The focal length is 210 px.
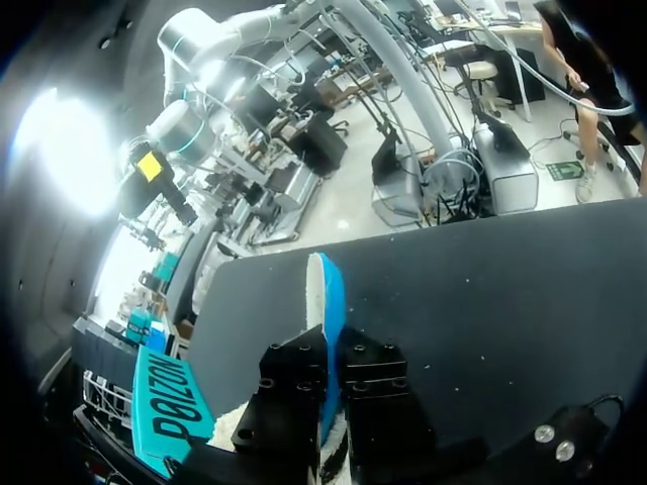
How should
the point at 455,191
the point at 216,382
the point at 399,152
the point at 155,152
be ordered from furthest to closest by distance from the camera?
the point at 399,152 > the point at 455,191 > the point at 216,382 > the point at 155,152

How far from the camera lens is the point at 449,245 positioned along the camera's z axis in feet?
0.60

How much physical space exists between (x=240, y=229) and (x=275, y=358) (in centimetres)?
280.1

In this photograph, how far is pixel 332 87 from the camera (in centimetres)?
252.1

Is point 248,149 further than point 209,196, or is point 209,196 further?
point 209,196

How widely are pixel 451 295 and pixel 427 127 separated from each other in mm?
769

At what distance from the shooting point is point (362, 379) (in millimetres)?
72

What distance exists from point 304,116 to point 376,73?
1.13 metres

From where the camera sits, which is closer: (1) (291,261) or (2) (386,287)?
(2) (386,287)

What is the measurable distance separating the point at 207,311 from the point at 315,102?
2.50 meters

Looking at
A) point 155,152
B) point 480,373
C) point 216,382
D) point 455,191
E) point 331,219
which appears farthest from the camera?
point 331,219

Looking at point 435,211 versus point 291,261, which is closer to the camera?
point 291,261

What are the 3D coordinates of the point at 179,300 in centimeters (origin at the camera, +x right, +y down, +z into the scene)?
(-82.8, 30.2, 95.9)

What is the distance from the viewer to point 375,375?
71mm

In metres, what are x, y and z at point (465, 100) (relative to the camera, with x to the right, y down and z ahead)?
(1.172, -1.245, 1.217)

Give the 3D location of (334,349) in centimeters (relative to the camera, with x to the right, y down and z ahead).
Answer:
(0.3, 4.9, 9.5)

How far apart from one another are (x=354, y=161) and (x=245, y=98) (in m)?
1.19

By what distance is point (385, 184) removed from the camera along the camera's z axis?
922 mm

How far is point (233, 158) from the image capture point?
1.70m

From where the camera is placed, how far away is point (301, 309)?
26.9 cm

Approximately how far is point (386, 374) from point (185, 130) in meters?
0.53

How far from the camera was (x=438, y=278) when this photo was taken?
0.17 meters

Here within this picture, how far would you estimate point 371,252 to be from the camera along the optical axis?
0.24 metres
